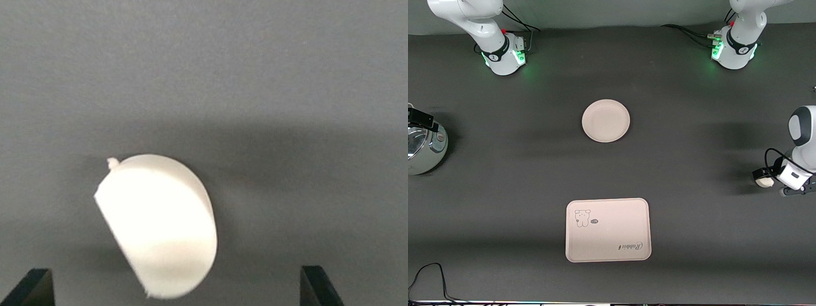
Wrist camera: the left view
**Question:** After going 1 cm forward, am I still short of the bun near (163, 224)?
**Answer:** yes

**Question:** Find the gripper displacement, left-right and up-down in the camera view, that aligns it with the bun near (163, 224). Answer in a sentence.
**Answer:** The move is 0.9 cm left and 1.9 cm up.

